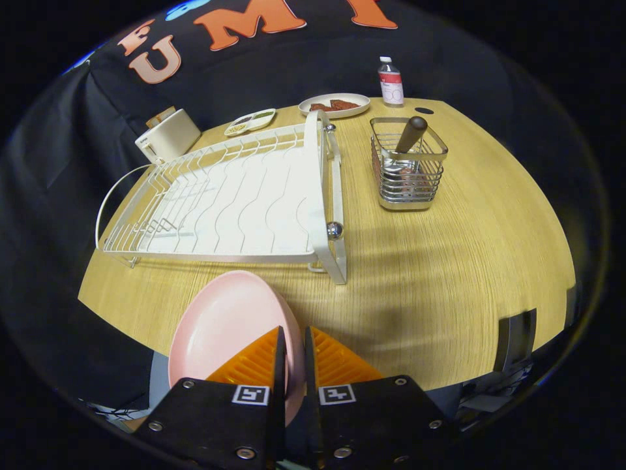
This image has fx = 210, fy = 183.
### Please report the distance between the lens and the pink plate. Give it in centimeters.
18.9 cm

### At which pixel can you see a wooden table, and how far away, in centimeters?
(456, 294), 16.9 cm

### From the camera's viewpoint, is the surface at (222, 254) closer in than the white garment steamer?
Not in frame

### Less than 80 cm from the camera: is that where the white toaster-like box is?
Yes

